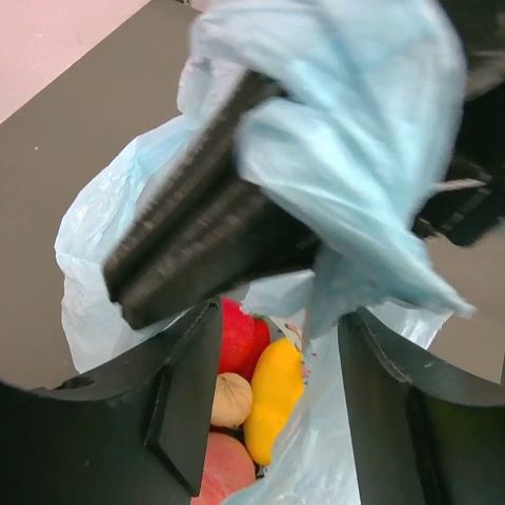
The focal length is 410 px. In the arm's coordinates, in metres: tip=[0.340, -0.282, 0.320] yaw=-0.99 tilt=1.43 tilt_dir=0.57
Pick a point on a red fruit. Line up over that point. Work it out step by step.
Red fruit: at (239, 325)
Where the gripper would land: (278, 306)
Offset right in the picture ≈ -0.015 m
Offset up in the picture ≈ 0.090 m, after correcting for the viewing angle (in raw pixels, the point is below the landing spot)
Picture right, in the arm's axes = (cos(yaw), sin(yaw)) = (cos(-0.99), sin(-0.99)) = (0.549, -0.836)
Picture up, in the arm's axes = (-sin(yaw), cos(yaw)) = (0.836, 0.549)
Move = offset right × picture right + offset up × picture up = -0.015 × (0.549, -0.836) + 0.090 × (0.836, 0.549) = (0.067, 0.062) m
Goal = tip + move = (0.340, -0.282) + (0.067, 0.062) = (0.407, -0.220) m
Distance to move = √(0.067² + 0.062²) = 0.091 m
Lined up already (within 0.02 m)? 0.091 ≥ 0.02, so no
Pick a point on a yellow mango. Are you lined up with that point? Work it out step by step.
Yellow mango: at (276, 379)
Where the gripper would land: (278, 306)
Offset right in the picture ≈ 0.023 m
Offset up in the picture ≈ 0.042 m, after correcting for the viewing angle (in raw pixels, the point is below the landing spot)
Picture right, in the arm's axes = (cos(yaw), sin(yaw)) = (cos(-0.99), sin(-0.99)) = (0.549, -0.836)
Picture up, in the arm's axes = (-sin(yaw), cos(yaw)) = (0.836, 0.549)
Move = offset right × picture right + offset up × picture up = 0.023 × (0.549, -0.836) + 0.042 × (0.836, 0.549) = (0.048, 0.004) m
Goal = tip + move = (0.340, -0.282) + (0.048, 0.004) = (0.388, -0.278) m
Distance to move = √(0.048² + 0.004²) = 0.048 m
Lined up (within 0.02 m)? 0.048 ≥ 0.02, so no
